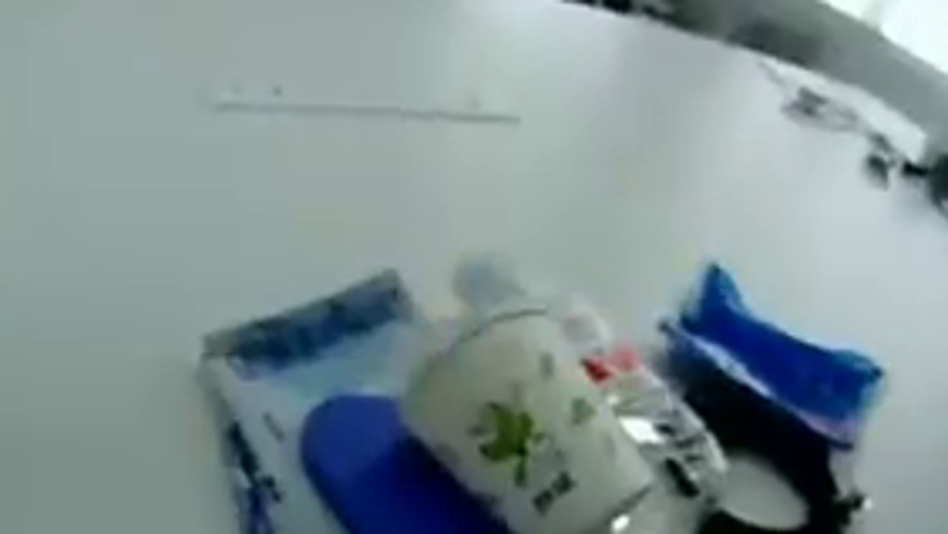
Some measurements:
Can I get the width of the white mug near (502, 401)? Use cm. 5.8
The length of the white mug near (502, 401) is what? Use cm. 8.6
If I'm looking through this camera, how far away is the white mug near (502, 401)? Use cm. 24.9
